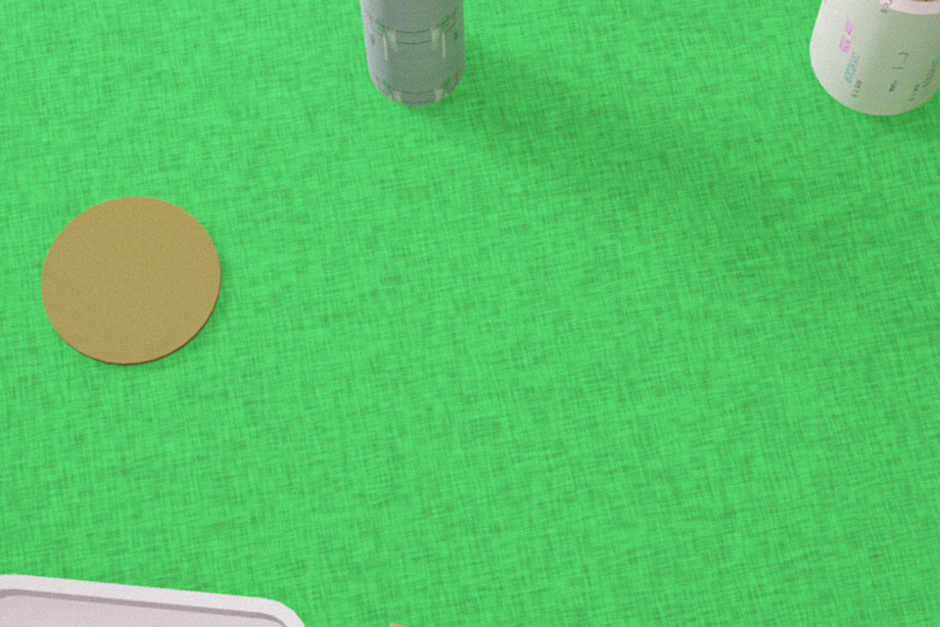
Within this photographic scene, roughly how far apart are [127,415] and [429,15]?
0.257m

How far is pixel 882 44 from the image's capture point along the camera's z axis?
106.2 centimetres

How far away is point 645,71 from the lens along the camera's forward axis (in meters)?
1.150

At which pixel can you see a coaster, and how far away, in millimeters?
[130,280], 1105 millimeters

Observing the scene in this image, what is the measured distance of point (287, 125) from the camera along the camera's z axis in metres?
1.140

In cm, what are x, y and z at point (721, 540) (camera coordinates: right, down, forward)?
(12.6, 11.4, 105.6)

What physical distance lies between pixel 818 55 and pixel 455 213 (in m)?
0.212

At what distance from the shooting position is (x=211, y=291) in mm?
1102

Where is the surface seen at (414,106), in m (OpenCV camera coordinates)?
(-0.030, -0.112, 1.139)

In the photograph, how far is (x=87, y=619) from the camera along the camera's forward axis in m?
1.042

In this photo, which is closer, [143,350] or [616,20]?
[143,350]

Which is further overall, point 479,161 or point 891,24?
point 479,161

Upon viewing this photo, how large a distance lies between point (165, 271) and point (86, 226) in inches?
2.00

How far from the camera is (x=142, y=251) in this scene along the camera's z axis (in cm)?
111.1

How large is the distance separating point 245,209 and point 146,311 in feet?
0.254

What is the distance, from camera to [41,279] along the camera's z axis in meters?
1.106

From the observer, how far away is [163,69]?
1.153 meters
